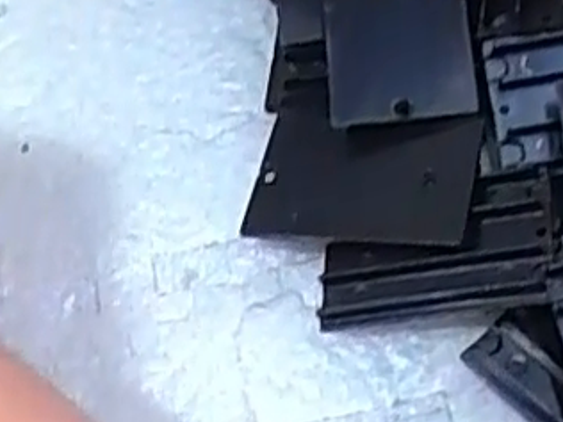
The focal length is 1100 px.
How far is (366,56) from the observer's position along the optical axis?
274 millimetres

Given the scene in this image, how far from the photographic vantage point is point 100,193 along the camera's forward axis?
28.6 centimetres

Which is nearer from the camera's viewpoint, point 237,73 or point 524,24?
point 524,24

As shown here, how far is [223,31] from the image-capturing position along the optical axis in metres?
0.31

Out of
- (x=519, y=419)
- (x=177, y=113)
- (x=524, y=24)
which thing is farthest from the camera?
(x=177, y=113)

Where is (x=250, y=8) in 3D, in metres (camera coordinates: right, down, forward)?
(-0.009, -0.058, 0.314)

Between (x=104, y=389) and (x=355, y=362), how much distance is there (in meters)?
0.06

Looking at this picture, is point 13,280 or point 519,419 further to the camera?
point 13,280

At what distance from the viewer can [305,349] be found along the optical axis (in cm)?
25.5

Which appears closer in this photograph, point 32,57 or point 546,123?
point 546,123

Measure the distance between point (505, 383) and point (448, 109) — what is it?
2.65 inches

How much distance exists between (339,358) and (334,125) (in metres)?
0.06

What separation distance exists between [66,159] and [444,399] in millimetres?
119

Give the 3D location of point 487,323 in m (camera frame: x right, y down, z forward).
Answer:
(0.047, 0.025, 0.247)

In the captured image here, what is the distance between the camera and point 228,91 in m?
0.30

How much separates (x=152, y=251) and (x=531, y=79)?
4.02 inches

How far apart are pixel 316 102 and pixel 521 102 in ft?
0.17

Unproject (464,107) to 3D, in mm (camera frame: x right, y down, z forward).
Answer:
(44, -25, 263)

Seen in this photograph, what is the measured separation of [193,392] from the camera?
25.3 cm

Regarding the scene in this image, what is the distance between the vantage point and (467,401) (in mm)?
245

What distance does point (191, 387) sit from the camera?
25.4 centimetres

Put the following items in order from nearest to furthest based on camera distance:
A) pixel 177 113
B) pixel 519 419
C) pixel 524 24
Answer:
pixel 519 419
pixel 524 24
pixel 177 113

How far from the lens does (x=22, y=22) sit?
315 millimetres
